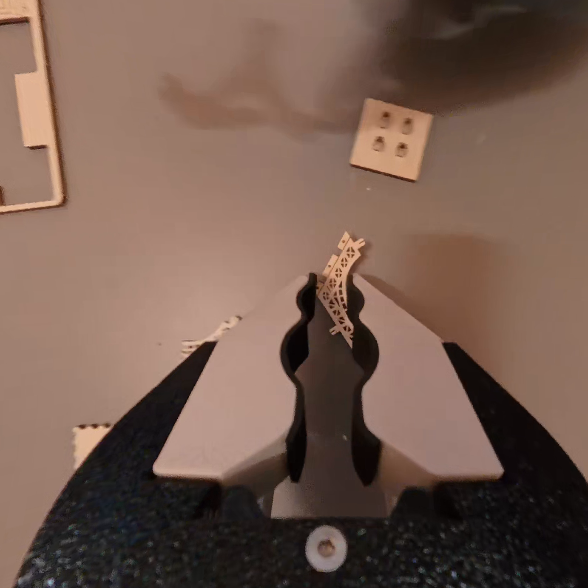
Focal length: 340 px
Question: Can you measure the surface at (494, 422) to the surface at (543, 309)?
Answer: 11.6 centimeters

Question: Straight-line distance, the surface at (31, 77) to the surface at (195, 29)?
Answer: 7.7 centimeters

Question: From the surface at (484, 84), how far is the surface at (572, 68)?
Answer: 4.4 centimeters

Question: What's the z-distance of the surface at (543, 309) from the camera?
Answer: 15.2 centimeters

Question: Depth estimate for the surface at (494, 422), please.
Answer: 6.8 centimeters

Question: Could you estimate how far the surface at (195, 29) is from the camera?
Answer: 17.5 centimeters

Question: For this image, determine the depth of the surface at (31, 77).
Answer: 17.6 centimeters

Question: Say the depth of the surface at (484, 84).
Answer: 16.1 centimeters

